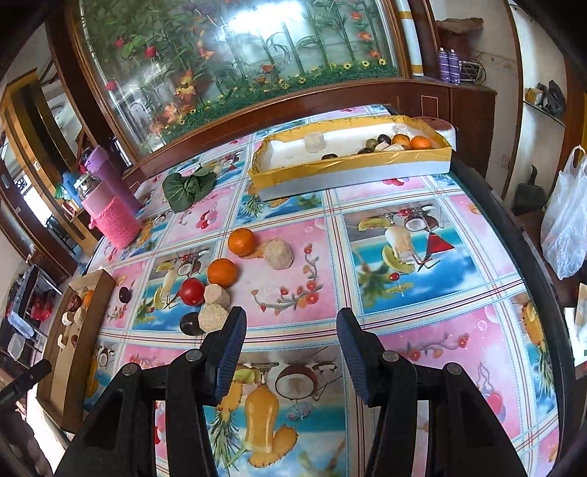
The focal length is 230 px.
<question>what is distance between pixel (378, 318) and the dark fruit at (190, 323)
Give it in centimetres. Answer absent if you can't see it.</question>
<answer>17.5 cm</answer>
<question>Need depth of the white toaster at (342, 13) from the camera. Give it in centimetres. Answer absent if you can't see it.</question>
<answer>absent</answer>
<question>What depth does the camera see pixel (285, 207) at (centimetres)?</question>
<answer>30.3 cm</answer>
<question>Where in the image can you see the gold-rimmed white box? Answer absent if you can't see it.</question>
<answer>(349, 165)</answer>
<question>Is a tomato in the frame?</question>
<answer>yes</answer>
